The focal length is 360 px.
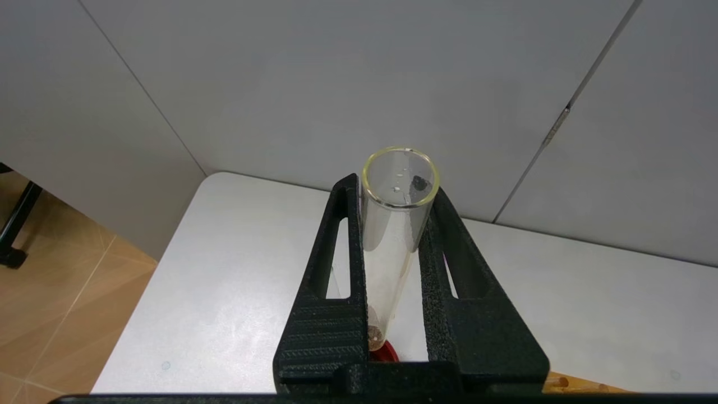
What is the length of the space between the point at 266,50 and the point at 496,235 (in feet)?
1.10

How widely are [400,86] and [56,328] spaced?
1.39 metres

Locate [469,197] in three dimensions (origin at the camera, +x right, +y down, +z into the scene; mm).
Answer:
(132, -2, 419)

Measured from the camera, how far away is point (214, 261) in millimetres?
444

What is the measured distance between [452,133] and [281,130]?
0.595ft

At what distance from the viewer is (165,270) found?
0.44 m

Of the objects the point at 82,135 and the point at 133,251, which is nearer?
the point at 82,135

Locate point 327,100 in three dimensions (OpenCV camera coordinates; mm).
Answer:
(-25, -92, 335)

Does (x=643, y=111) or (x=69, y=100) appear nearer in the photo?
(x=643, y=111)

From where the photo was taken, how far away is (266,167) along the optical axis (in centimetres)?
47.2

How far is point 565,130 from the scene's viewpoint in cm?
29.7

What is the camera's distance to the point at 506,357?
6.8 centimetres

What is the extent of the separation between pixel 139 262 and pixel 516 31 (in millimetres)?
1363

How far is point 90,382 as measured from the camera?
1.05 metres

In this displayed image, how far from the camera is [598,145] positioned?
0.30m

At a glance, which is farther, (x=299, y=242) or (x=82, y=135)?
(x=82, y=135)

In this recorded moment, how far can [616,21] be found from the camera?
0.706 ft

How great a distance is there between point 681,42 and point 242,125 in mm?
374

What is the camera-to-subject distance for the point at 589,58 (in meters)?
0.24

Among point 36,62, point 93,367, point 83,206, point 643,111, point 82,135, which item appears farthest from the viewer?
point 93,367

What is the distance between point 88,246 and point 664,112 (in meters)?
1.58

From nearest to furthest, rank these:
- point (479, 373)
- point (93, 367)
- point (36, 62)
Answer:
point (479, 373)
point (36, 62)
point (93, 367)

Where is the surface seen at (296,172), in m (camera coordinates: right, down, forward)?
(-0.076, -0.034, 0.466)
